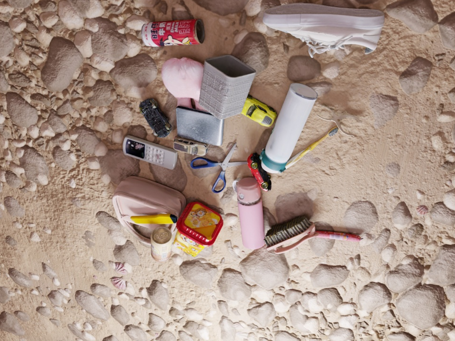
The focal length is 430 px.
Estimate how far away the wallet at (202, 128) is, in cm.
107.7
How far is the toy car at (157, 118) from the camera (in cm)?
110.4
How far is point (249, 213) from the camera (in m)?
1.14
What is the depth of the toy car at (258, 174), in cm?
110.9
